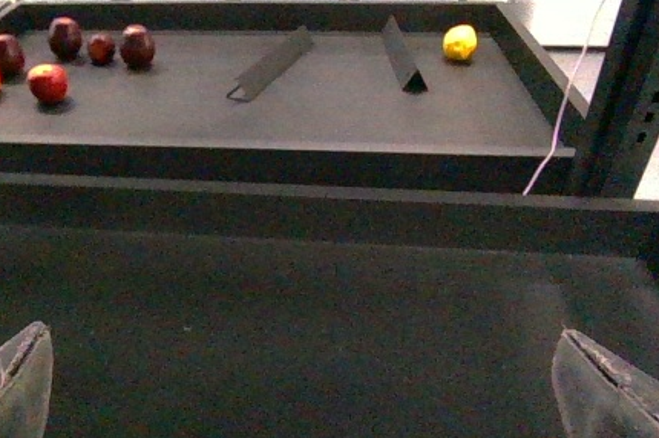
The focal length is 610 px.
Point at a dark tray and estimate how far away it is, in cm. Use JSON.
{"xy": [304, 372], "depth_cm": 62.3}
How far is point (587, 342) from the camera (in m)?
0.094
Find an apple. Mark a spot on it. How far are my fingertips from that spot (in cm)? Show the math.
Where the fingertips would meet: at (299, 349), depth ~ 10.0 cm
Apple: at (45, 78), depth ~ 115.1 cm
Ahead = object depth - fingertip depth = 115.1 - 10.0 = 105.1 cm
Right of the fingertips ~ -39.8 cm
Down from the fingertips ~ -27.5 cm
Total distance = sqrt(ahead**2 + right**2 + down**2) = sqrt(105.1**2 + (-39.8)**2 + (-27.5)**2) = 115.7 cm
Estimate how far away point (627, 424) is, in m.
0.082
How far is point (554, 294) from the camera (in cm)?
71.4
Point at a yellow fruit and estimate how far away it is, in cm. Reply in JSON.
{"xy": [460, 43], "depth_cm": 128.3}
